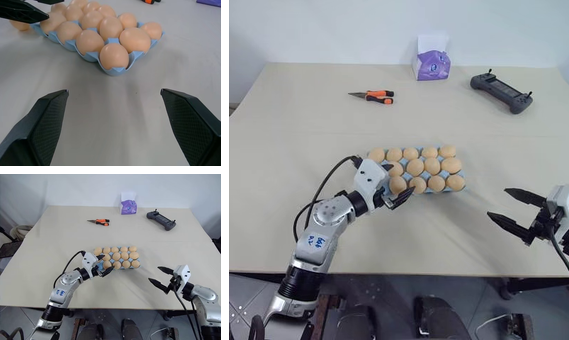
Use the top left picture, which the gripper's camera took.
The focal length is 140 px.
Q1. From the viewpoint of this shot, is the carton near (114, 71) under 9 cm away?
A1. no

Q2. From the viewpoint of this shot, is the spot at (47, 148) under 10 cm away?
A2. yes

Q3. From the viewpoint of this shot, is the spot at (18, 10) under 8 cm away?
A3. no

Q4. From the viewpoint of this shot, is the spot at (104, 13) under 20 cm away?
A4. no

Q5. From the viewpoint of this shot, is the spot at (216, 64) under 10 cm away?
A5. no

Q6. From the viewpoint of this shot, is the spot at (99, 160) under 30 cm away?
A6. yes

